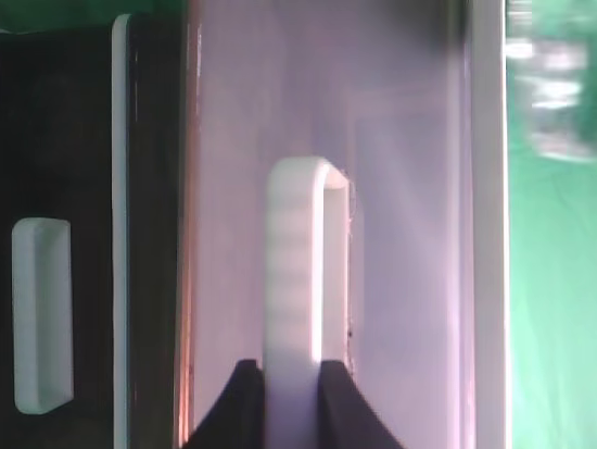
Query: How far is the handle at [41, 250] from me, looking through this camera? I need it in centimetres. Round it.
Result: 27 centimetres
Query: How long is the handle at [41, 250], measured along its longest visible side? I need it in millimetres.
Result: 98 millimetres
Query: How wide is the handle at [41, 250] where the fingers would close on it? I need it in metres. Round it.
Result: 0.03 metres
